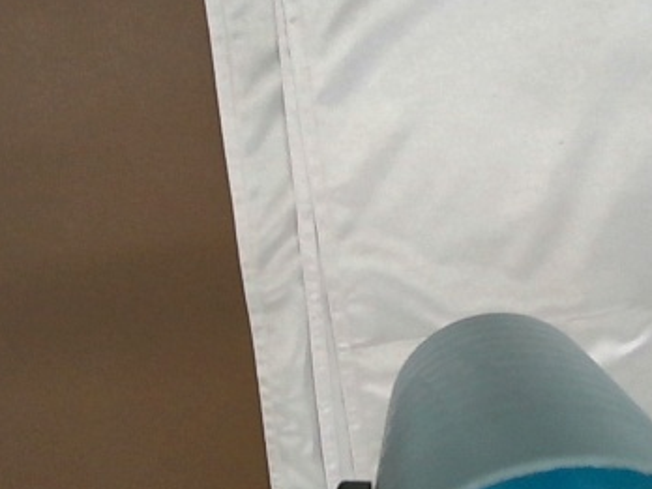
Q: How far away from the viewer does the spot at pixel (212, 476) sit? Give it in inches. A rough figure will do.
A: Roughly 21 in.
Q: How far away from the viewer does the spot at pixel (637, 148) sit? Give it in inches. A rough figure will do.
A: Roughly 17 in.
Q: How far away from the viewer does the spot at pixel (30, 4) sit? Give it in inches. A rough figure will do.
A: Roughly 18 in.
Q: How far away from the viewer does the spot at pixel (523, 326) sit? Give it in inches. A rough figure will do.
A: Roughly 7 in.
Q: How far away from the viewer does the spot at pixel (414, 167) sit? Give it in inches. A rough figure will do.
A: Roughly 18 in.
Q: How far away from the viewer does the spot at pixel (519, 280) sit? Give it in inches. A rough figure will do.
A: Roughly 19 in.
